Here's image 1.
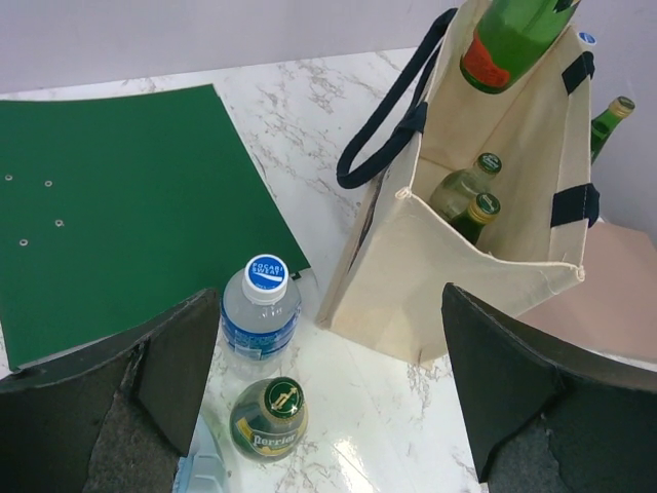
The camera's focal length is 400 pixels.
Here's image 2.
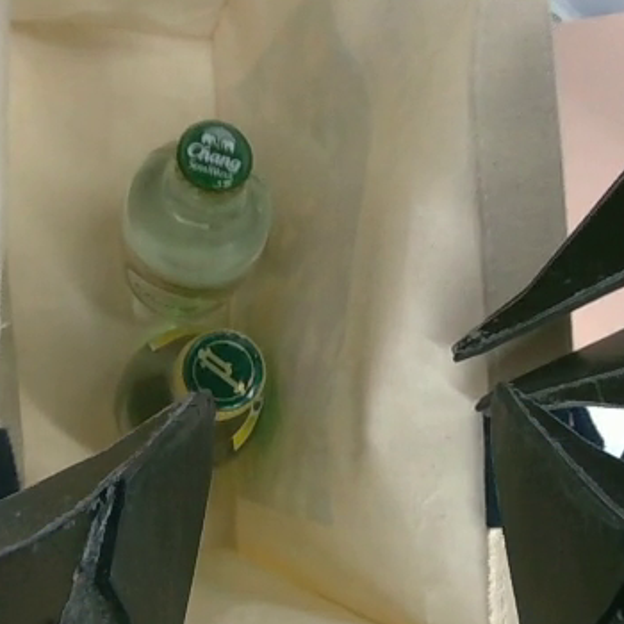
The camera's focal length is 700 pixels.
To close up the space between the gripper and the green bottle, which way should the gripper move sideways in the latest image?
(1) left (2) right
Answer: 1
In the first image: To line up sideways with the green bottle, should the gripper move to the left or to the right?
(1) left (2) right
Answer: 2
